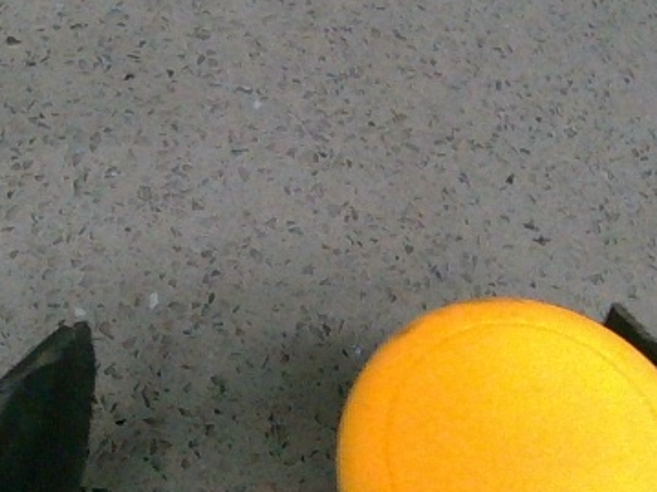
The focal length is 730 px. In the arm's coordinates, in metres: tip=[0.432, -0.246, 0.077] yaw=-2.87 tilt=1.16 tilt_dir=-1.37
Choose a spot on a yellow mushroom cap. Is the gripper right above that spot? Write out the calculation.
Yellow mushroom cap: pixel (529, 459)
Going straight down, the gripper lands at: (261, 439)
Gap right in the picture ~ 0.013 m
Gap up in the picture ~ -0.022 m
Picture right, in the arm's axes = (cos(yaw), sin(yaw)) = (cos(-2.87), sin(-2.87)) = (-0.963, -0.268)
Picture up, in the arm's axes = (-sin(yaw), cos(yaw)) = (0.268, -0.963)
Move = gap right * picture right + gap up * picture up = 0.013 * (-0.963, -0.268) + (-0.022) * (0.268, -0.963) = (-0.018, 0.018) m
Goal = tip + move = (0.432, -0.246) + (-0.018, 0.018) = (0.414, -0.228) m
Length of the move = sqrt((-0.018)**2 + 0.018**2) = 0.025 m
Lined up (within 0.02 m)? 0.025 >= 0.02, so no
